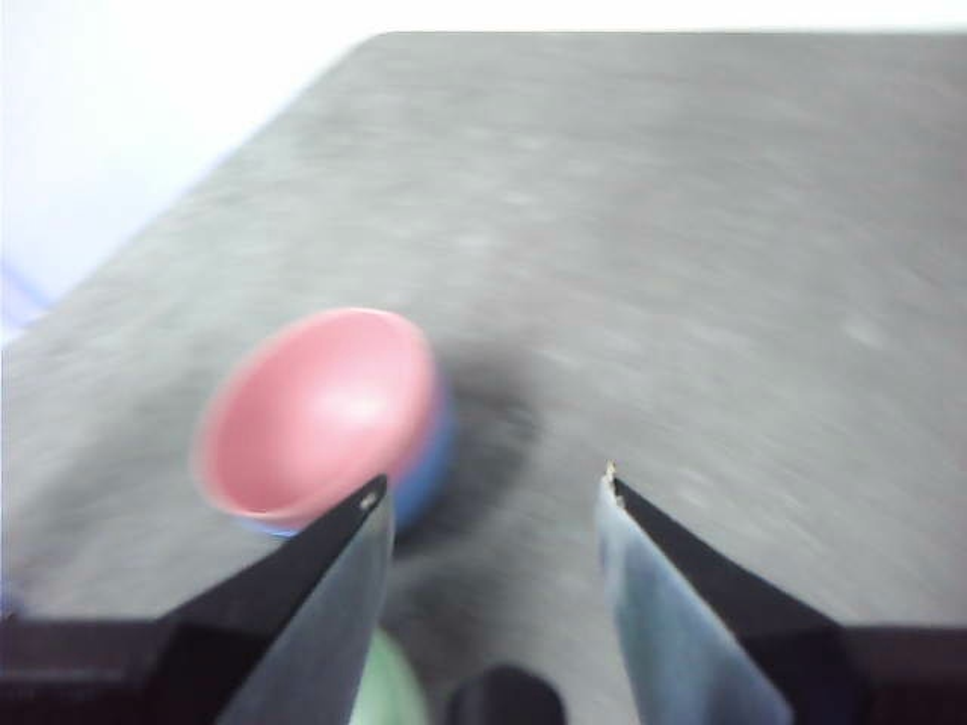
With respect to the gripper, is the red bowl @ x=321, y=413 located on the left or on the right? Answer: left
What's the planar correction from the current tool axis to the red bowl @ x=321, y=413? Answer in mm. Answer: 119 mm left, 130 mm down
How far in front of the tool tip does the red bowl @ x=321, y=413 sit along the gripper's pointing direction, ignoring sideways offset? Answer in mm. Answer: 307 mm
